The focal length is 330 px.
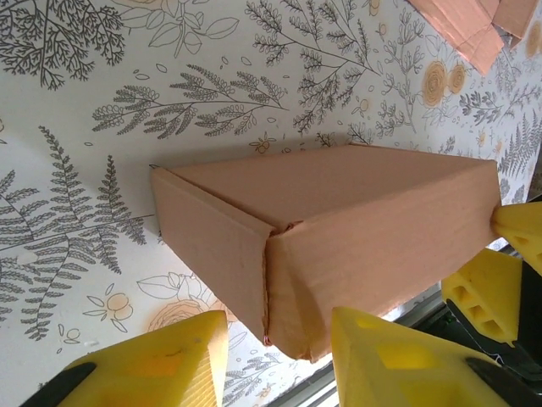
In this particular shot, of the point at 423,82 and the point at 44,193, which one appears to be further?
the point at 423,82

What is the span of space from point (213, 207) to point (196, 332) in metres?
0.046

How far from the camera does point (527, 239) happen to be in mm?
154

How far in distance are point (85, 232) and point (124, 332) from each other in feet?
0.210

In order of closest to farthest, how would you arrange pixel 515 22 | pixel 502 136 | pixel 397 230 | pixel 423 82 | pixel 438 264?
pixel 397 230 < pixel 438 264 < pixel 423 82 < pixel 515 22 < pixel 502 136

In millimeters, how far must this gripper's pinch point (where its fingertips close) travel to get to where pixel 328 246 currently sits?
26

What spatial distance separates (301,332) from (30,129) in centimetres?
13.3

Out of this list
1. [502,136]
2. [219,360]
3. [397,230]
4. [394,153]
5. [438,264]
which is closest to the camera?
[219,360]

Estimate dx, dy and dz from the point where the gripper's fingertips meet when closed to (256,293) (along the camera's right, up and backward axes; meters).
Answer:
(-0.007, 0.007, -0.006)

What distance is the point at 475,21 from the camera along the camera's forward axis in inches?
11.65

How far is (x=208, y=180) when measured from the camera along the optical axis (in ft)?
0.470

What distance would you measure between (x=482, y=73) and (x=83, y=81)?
37.1 centimetres

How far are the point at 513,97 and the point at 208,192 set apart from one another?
45.0cm

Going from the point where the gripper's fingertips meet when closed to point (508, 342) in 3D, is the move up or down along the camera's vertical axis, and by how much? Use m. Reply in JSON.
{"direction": "down", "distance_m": 0.043}

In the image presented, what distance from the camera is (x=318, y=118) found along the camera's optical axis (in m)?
0.226

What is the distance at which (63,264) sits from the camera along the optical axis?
0.155 m

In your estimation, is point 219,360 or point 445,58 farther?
point 445,58

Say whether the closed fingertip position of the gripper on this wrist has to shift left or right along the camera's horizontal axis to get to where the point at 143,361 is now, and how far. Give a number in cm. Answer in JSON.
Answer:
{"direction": "left", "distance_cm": 3.0}

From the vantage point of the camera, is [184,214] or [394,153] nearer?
[184,214]

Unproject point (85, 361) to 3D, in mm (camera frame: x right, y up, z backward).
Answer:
(-38, -31, -65)

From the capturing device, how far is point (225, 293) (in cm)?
12.1

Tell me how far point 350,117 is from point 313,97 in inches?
1.58

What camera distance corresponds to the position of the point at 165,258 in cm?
18.6

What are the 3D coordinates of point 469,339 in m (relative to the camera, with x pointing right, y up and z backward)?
(0.242, -0.168, -0.405)

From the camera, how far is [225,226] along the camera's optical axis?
0.107 meters

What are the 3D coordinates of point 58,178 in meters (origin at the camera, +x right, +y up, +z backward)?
(-0.095, 0.011, -0.144)

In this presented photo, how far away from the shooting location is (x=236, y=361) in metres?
0.242
